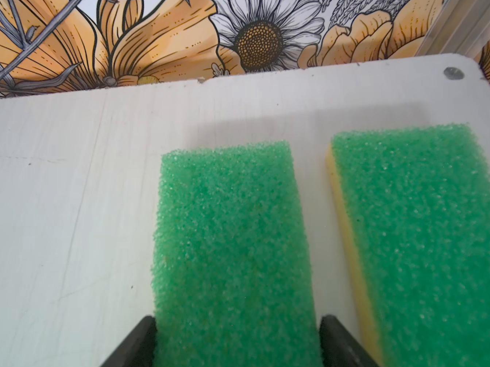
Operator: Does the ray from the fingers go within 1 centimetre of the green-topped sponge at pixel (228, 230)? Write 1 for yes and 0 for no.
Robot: 0
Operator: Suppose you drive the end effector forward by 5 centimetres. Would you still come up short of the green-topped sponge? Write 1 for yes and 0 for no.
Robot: 0
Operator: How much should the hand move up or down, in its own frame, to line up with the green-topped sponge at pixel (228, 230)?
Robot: 2.5 centimetres up
